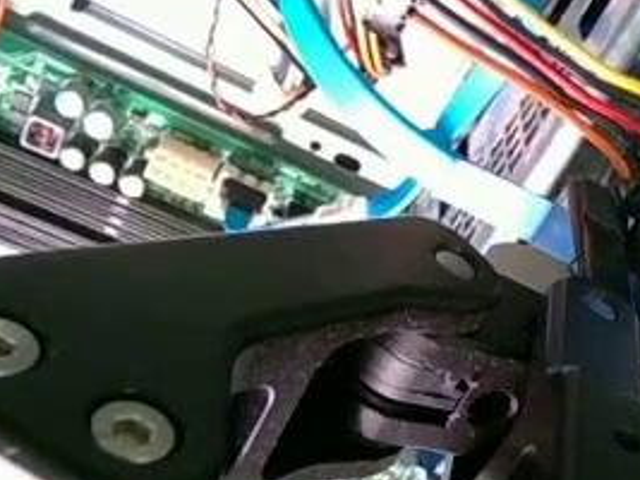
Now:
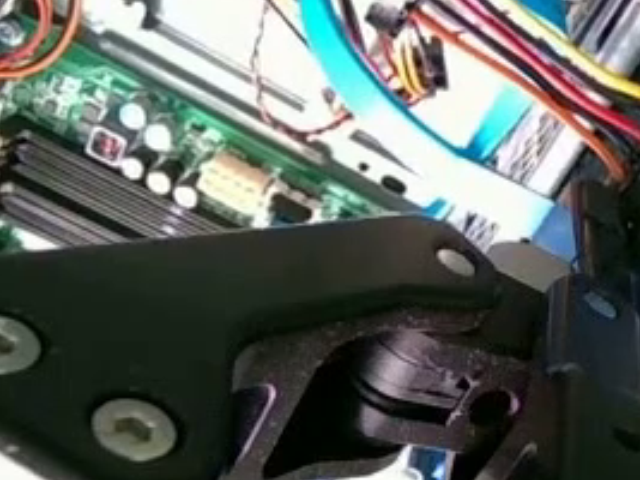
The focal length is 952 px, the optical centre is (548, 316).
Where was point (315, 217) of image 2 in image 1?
[268, 200]
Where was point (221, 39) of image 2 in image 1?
[159, 18]
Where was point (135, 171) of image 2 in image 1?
[76, 162]
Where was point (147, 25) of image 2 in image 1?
[77, 6]
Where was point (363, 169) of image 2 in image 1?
[315, 148]
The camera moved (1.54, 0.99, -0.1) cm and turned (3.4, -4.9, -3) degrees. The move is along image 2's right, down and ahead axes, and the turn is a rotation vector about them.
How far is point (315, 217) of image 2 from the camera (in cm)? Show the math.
Match in image 1: (268, 200)
Lens distortion: small
With the camera's turn undone = (268, 200) rotated by (-3.4, 4.9, 3) degrees = (361, 247)
Shift in x = 361 - 315 = 46 px
Pixels from centre = 361 - 548 = -187 px
Depth = (focal length * move right - pixels from centre * move ahead) / shift = (952 * 1.54 - (-187) * (-0.1)) / 46 = (1466.08 - 18.7) / 46 = 1447.38 / 46 = 31.5 cm
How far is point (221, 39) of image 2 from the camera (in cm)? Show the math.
Match in image 1: (159, 18)
Lens distortion: small
With the camera's turn undone = (159, 18) rotated by (-3.4, 4.9, 3) degrees = (270, 70)
Shift in x = 270 - 221 = 49 px
Pixels from centre = 270 - 548 = -278 px
Depth = (focal length * move right - pixels from centre * move ahead) / shift = (952 * 1.54 - (-278) * (-0.1)) / 49 = (1466.08 - 27.8) / 49 = 1438.28 / 49 = 29.4 cm
